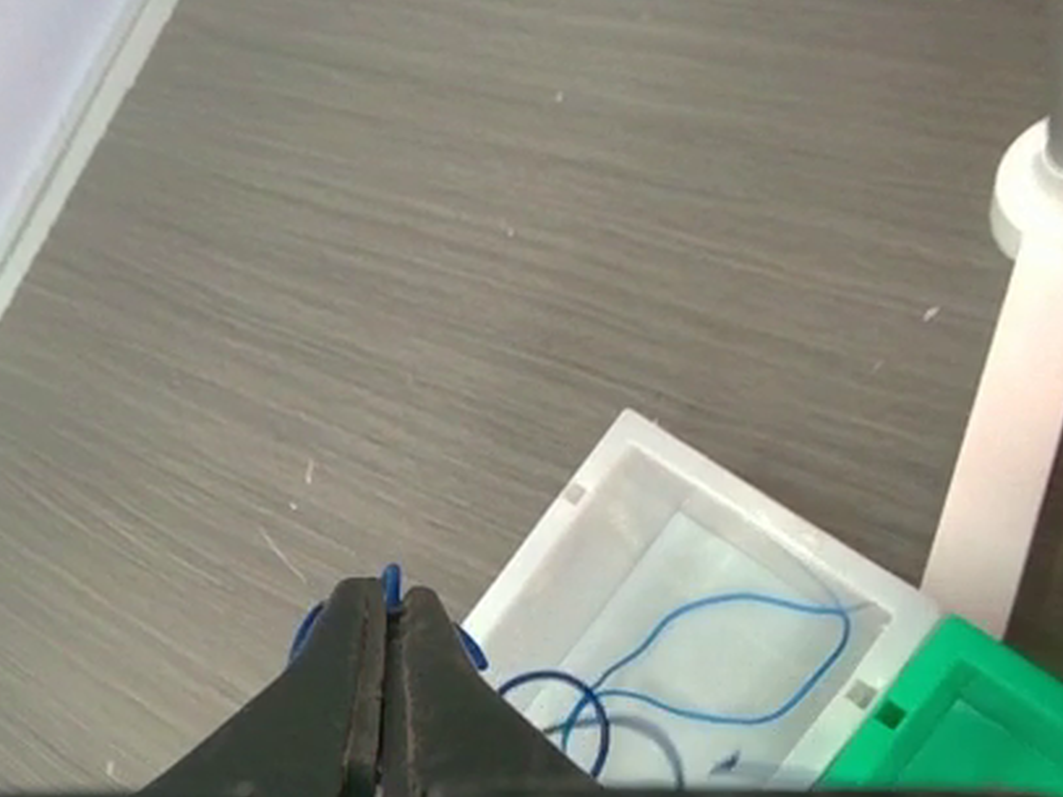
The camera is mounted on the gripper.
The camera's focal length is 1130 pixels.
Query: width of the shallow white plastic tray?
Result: about 4.7 inches
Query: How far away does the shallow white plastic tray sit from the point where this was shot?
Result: about 17.6 inches
